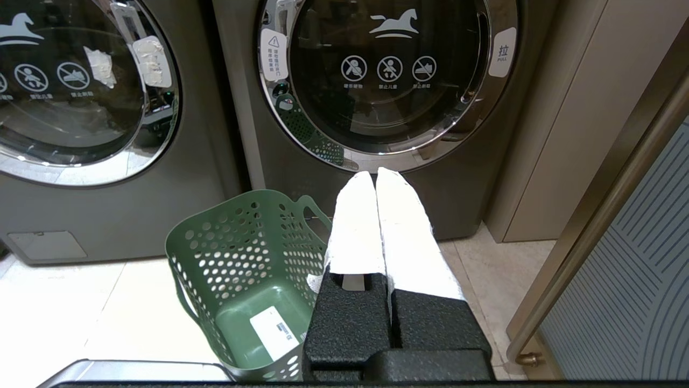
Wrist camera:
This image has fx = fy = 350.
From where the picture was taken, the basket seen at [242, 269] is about 86 centimeters away.
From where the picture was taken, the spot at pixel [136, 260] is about 99 centimeters away.
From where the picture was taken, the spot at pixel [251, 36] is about 64 centimeters away.
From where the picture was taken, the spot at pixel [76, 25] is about 62 centimeters away.
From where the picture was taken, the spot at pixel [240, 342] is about 82 centimeters away.
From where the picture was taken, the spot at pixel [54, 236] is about 90 centimeters away.
